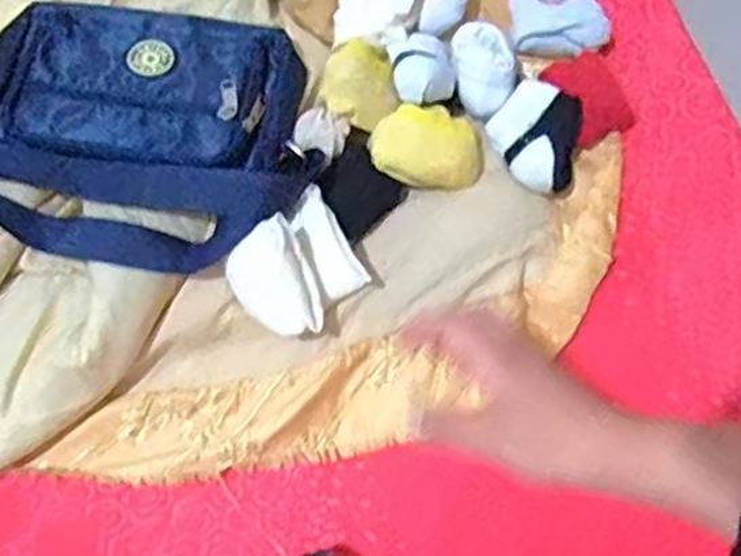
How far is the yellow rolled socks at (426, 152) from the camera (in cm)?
55.9
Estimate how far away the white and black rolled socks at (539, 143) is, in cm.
57.7
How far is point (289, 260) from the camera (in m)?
0.511
